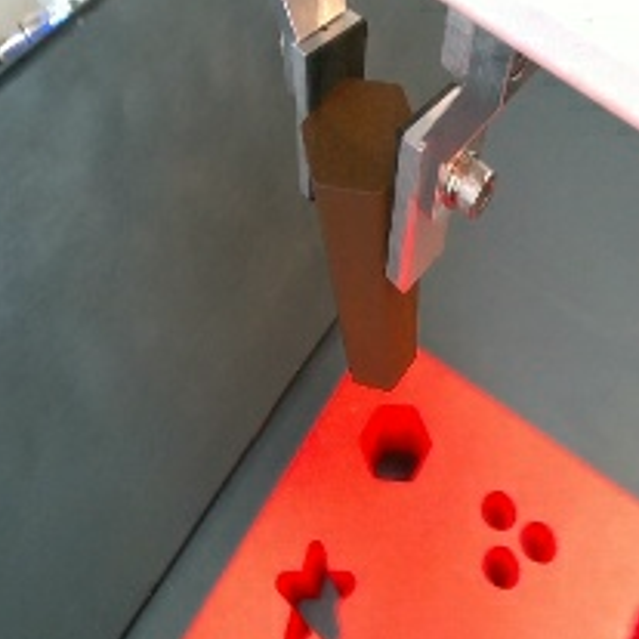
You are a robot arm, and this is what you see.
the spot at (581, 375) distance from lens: 307 mm.
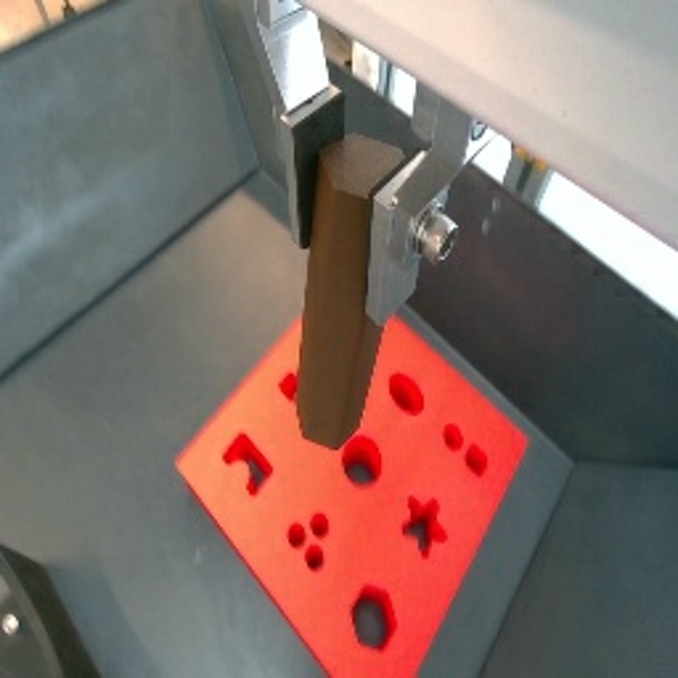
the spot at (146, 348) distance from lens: 468 mm.
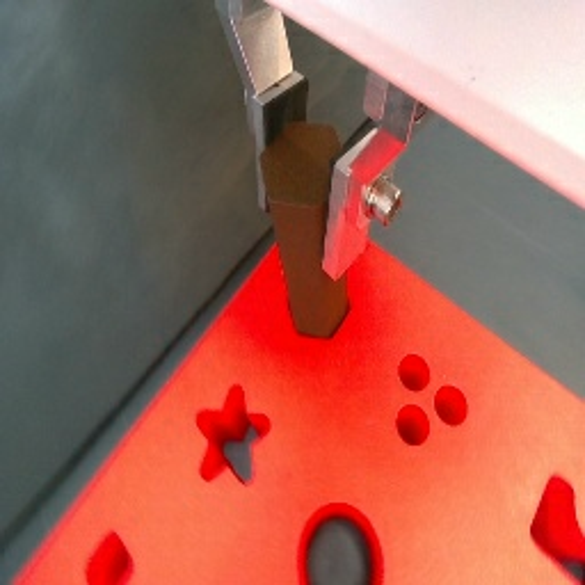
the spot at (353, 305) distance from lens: 197 mm.
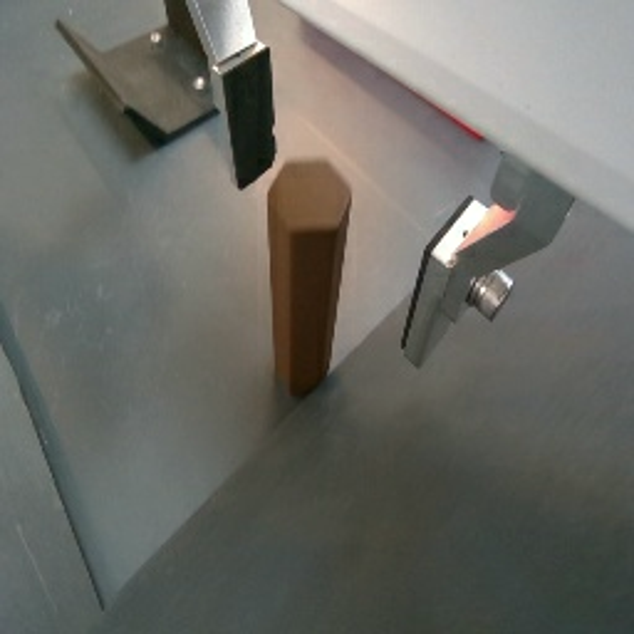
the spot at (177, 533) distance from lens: 184 mm.
